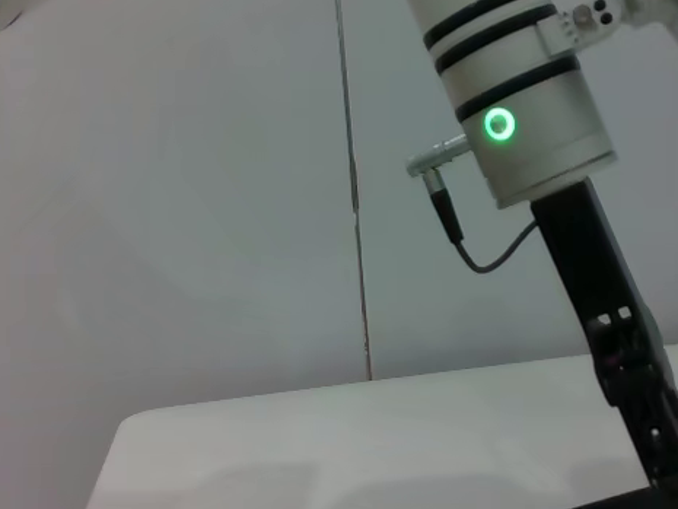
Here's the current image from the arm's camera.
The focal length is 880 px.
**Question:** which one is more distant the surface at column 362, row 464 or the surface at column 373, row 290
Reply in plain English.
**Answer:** Farther: the surface at column 373, row 290

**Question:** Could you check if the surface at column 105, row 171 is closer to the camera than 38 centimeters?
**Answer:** no

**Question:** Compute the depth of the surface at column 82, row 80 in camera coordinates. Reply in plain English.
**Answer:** Estimated at 75.0 centimeters.

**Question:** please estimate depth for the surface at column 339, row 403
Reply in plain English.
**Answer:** About 77.4 centimeters.

